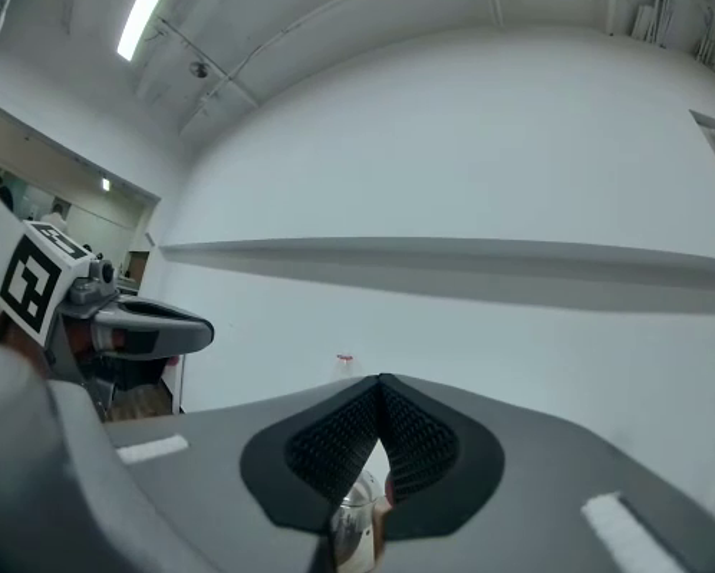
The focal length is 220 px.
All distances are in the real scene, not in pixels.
Now find how far the spot at pixel 353,359 is from the spot at pixel 481,276.
56.0 centimeters.
Now find how far the spot at pixel 442,197 is from the spot at pixel 418,293.
34.1 centimeters.
Now find how far the spot at pixel 351,170 is from the spot at pixel 369,233.
33.8 centimeters.
So how far away from us is the spot at pixel 415,333 in this picture?
72.9 centimeters.
The spot at pixel 353,359 is it farther from camera than the spot at pixel 442,197? Reply YES or NO.
YES.
Is the spot at pixel 418,293 set back farther from the camera than the spot at pixel 481,276? Reply YES or NO.
YES.
Pick the farther one: the spot at pixel 351,170 or the spot at pixel 369,233.
The spot at pixel 351,170.
